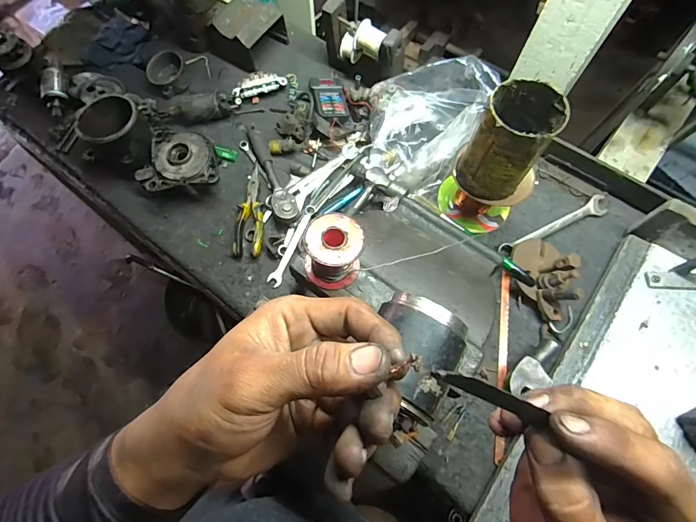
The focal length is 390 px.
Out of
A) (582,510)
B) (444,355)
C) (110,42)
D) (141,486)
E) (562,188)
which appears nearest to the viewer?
(582,510)

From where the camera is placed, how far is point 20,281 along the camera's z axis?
161.1 centimetres

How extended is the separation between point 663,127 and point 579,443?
1019 millimetres

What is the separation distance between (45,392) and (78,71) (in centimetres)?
121.0

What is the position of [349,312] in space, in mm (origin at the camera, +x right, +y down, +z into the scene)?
(0, 27, 211)

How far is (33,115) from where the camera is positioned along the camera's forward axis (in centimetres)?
79.5

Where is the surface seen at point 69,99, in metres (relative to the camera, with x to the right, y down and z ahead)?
(-0.596, -0.345, 0.799)

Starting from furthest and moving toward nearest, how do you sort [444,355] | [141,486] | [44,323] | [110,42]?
[44,323]
[110,42]
[444,355]
[141,486]

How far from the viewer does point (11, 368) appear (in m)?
1.442

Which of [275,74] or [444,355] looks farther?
[275,74]

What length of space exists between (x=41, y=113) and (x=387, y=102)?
2.414 feet

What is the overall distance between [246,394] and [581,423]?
0.146m

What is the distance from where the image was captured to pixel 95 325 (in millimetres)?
1545

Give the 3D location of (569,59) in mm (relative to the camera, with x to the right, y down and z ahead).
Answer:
(402, -367, 711)

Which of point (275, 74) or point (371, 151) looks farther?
point (275, 74)

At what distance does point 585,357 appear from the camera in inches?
23.71

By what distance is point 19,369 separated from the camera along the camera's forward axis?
4.727ft

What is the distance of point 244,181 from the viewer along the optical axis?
0.747 metres

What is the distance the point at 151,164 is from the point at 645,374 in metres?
0.877

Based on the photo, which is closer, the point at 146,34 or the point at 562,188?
the point at 562,188

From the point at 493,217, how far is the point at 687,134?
1.263 metres

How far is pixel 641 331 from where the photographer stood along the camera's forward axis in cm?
61.5

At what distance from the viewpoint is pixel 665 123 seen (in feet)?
2.969
